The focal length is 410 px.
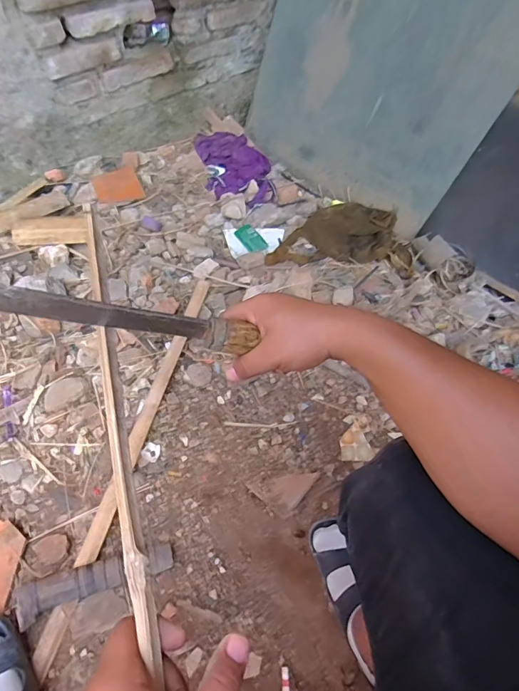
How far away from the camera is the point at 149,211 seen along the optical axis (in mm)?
1161

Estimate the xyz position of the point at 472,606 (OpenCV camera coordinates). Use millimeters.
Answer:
(165, 202, 320)

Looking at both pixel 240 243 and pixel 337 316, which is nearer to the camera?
pixel 337 316

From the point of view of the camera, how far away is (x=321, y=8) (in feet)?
3.469

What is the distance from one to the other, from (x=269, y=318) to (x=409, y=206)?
843mm

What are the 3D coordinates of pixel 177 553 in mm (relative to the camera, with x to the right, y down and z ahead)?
(-143, 365, 724)

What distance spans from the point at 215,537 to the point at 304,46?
1229mm

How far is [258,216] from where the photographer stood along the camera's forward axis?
1153 millimetres

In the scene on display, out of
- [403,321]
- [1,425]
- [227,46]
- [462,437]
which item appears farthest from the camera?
[227,46]

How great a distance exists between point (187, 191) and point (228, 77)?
0.423m

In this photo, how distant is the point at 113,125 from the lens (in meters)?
1.206

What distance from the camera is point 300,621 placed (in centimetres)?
67.4

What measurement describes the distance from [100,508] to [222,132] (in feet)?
3.856

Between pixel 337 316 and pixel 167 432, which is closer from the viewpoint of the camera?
pixel 337 316

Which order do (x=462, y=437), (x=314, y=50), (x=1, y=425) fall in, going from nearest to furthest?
1. (x=462, y=437)
2. (x=1, y=425)
3. (x=314, y=50)

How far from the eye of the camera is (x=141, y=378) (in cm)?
90.4

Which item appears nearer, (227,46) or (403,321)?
(403,321)

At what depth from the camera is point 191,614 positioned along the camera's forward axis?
2.211 feet

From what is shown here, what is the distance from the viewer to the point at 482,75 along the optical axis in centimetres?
89.7

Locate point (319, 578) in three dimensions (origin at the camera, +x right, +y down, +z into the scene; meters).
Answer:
(0.103, 0.397, 0.706)

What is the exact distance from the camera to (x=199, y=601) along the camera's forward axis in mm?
684

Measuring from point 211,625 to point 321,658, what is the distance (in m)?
0.179

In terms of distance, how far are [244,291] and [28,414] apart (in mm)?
547
